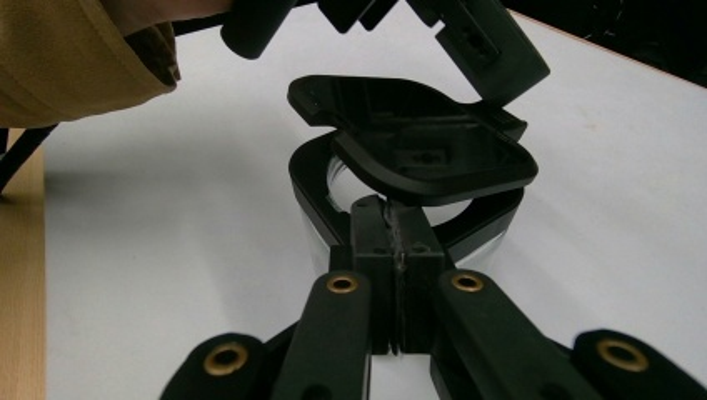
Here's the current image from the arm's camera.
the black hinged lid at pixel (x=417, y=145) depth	15.0 cm
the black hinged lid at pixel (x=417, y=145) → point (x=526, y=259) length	10.5 cm
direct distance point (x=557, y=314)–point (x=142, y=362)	20.6 cm
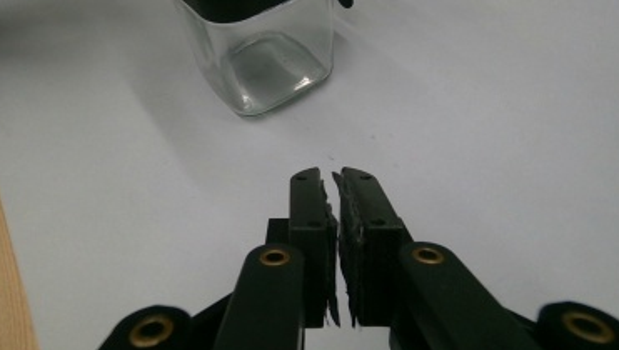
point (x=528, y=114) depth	20.6 cm
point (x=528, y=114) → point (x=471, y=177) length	5.8 cm
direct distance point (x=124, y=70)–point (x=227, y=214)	14.4 cm
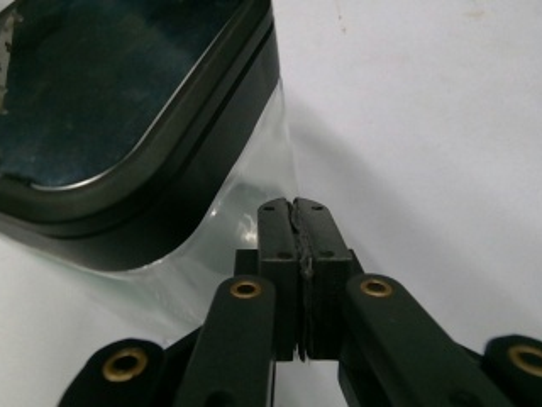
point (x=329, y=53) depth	20.3 cm
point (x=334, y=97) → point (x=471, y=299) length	10.9 cm
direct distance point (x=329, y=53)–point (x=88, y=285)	16.7 cm
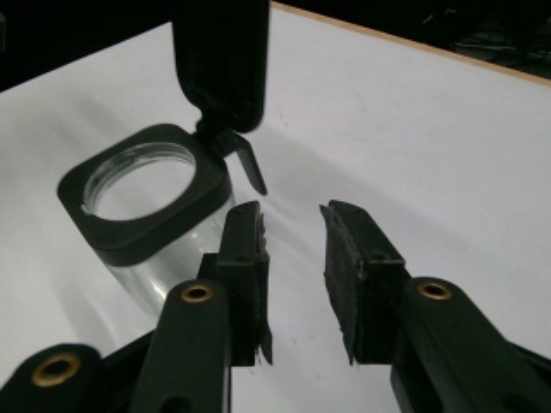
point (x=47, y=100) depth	41.9 cm
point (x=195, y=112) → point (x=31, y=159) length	16.1 cm
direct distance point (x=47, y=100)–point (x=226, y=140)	33.9 cm
